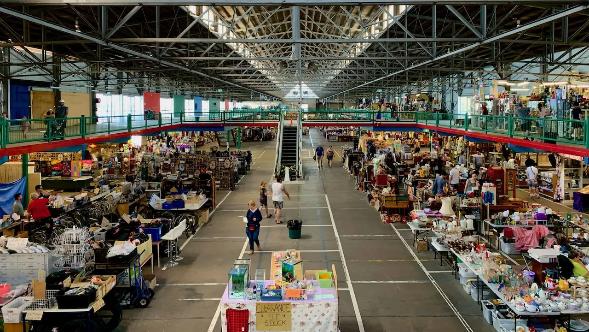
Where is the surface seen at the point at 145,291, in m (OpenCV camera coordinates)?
(-3.00, 2.53, 8.97)

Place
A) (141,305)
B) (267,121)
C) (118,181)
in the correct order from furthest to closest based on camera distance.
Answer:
(267,121) → (118,181) → (141,305)

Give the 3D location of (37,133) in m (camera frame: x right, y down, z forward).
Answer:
(-7.83, -0.99, 13.55)

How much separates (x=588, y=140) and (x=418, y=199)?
6075mm

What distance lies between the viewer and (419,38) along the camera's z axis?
15.5 m

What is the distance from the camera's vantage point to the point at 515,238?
461 inches

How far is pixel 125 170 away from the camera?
24.1 m

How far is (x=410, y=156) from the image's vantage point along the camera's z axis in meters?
27.7

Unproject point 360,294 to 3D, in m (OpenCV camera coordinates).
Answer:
(1.37, 2.65, 9.20)

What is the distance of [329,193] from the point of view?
70.0 feet

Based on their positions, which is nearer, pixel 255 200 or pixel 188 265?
pixel 188 265

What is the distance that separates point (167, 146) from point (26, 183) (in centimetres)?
2432

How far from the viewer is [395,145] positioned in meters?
32.1

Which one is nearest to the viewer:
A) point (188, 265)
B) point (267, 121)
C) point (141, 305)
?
point (141, 305)

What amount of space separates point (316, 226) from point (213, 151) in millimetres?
14886

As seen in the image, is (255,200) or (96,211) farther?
(255,200)

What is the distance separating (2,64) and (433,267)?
69.9 feet

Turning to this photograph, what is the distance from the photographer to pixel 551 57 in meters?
22.8

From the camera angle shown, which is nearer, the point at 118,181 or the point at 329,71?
the point at 118,181

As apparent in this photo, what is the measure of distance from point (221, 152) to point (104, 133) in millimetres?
9580

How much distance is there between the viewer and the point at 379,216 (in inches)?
645

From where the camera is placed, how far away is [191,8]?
19.9 metres

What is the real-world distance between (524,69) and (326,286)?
92.4 feet
